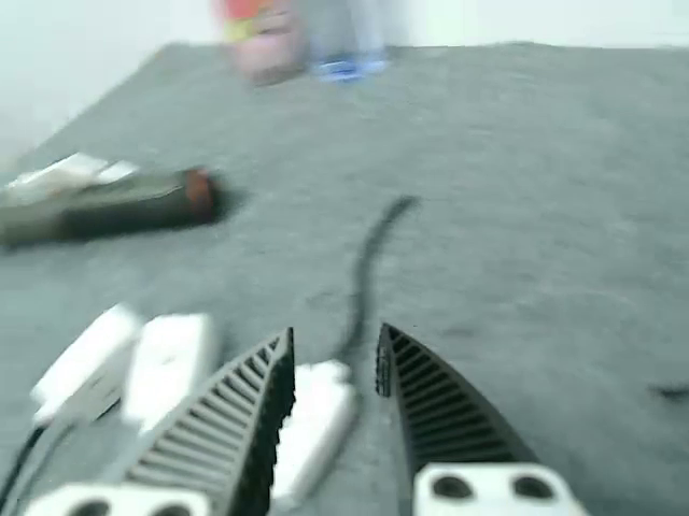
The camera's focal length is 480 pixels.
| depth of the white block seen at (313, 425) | 18.8 centimetres |
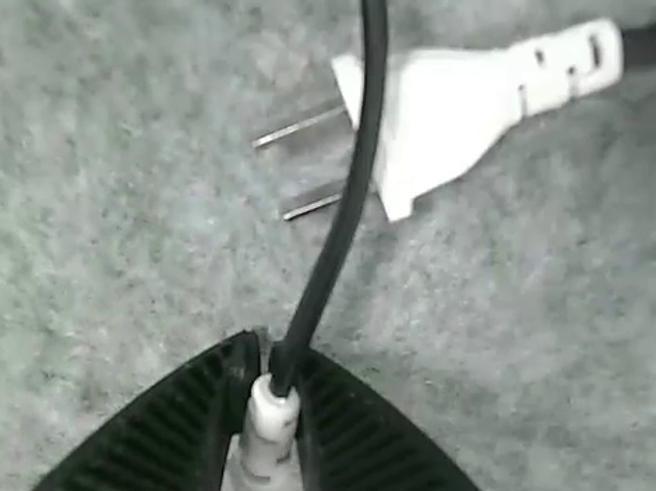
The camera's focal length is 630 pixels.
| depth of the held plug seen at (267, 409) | 10.9 centimetres |
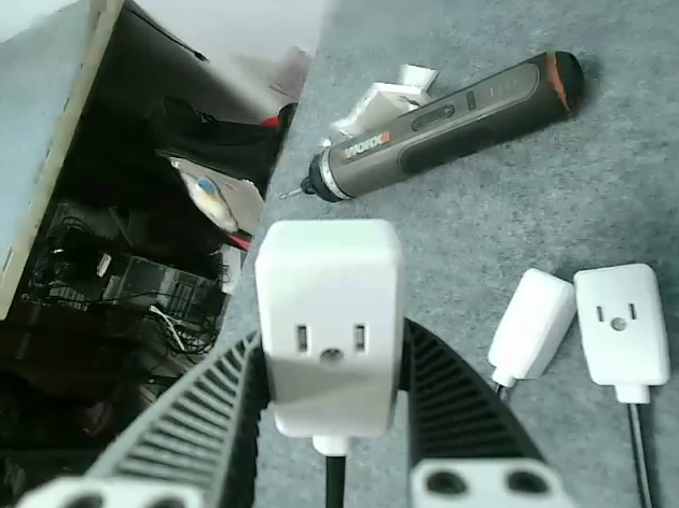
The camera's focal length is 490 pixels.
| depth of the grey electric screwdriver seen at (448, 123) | 27.2 centimetres |
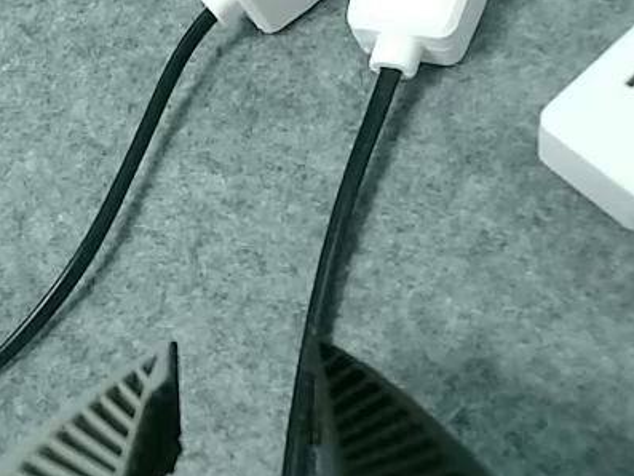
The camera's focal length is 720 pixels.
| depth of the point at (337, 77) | 19.5 centimetres |
